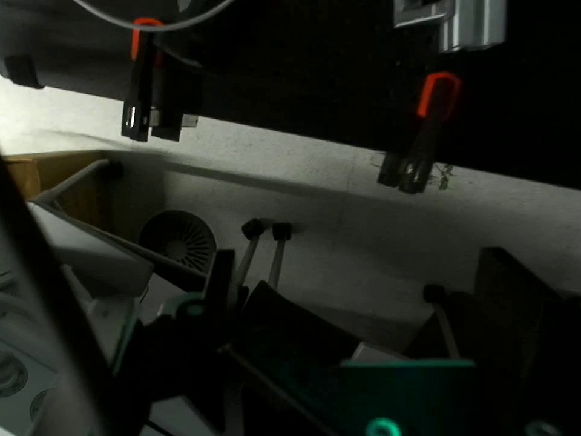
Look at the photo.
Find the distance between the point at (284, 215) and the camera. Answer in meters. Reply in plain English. 1.26 m or so.
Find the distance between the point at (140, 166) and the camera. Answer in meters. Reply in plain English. 1.25 m or so.
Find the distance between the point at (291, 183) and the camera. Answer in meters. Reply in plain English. 1.23 m or so.
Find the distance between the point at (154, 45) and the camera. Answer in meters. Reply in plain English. 0.41 m or so.
